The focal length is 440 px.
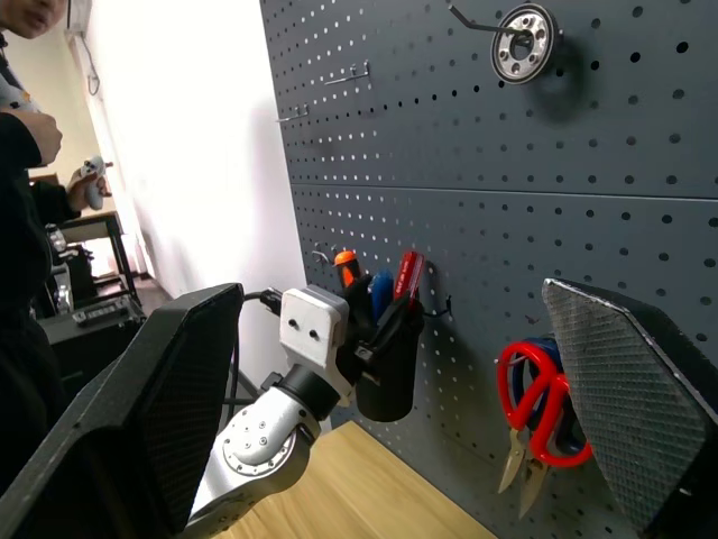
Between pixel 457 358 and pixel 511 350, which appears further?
pixel 457 358

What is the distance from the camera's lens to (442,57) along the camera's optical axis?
0.37 meters

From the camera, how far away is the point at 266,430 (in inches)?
12.64

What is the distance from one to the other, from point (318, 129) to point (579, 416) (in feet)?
1.74

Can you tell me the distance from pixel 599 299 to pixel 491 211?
0.996 feet

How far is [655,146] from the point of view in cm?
25.7

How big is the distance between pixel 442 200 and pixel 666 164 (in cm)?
18.9

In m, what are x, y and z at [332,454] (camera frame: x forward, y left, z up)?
(0.660, 0.027, -0.276)

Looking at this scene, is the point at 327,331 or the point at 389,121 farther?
the point at 389,121

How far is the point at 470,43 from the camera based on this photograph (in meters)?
0.34

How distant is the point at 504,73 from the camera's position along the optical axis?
11.68 inches

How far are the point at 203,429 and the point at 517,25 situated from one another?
30.4 cm

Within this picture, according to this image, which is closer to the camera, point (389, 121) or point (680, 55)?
point (680, 55)

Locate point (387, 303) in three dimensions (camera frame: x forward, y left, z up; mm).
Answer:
(442, -36, -35)

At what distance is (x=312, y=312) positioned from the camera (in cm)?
32.3

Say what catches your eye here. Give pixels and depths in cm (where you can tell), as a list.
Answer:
- person (26,164)
- black cup (387,372): 40.9 cm

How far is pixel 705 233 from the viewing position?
0.25 metres

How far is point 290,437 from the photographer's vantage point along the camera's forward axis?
327 mm
